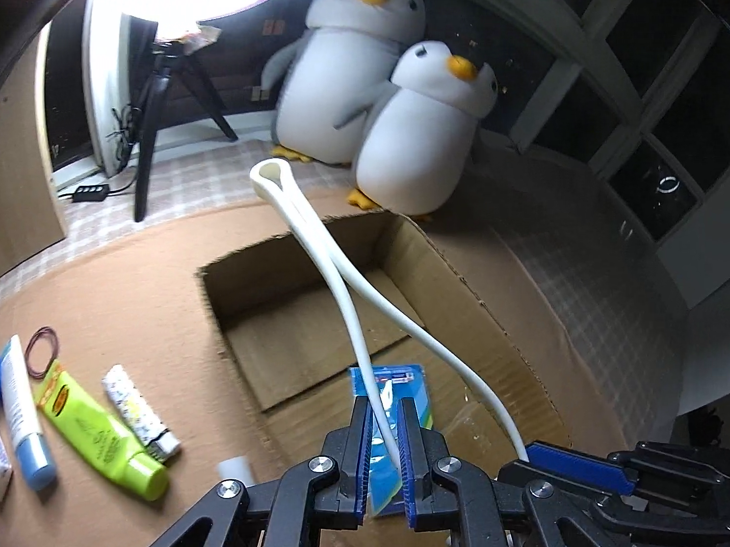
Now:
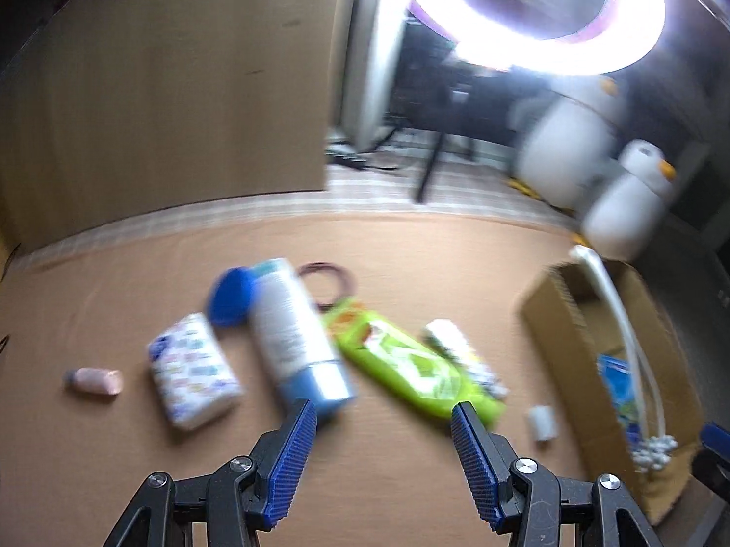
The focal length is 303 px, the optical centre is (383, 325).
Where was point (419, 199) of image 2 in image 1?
[138, 215]
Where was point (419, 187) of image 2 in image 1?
[136, 202]
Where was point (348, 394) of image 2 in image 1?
[46, 464]
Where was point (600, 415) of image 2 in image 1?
hidden
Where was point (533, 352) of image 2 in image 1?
[233, 380]
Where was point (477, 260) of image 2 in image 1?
[178, 271]
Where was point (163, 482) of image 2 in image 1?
on the gripper
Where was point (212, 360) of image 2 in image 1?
out of view
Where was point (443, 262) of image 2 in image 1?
[137, 289]
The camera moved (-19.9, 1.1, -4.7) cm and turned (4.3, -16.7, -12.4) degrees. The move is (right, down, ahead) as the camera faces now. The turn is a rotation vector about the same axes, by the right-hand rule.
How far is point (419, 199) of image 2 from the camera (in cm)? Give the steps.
In image 1: (138, 215)
Lens distortion: too large to triangulate
Estimated depth: about 34.8 cm
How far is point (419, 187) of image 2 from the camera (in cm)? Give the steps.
In image 1: (136, 202)
Lens distortion: too large to triangulate
Estimated depth: about 34.3 cm
